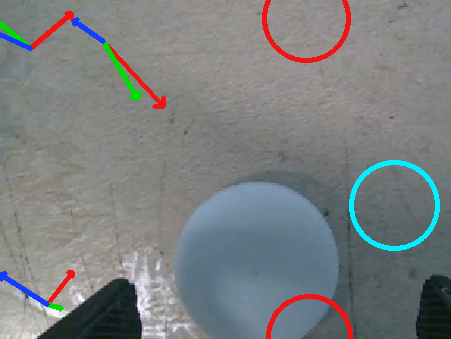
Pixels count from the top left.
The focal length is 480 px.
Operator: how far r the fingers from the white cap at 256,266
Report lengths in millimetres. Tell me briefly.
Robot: Estimated at 17 mm.
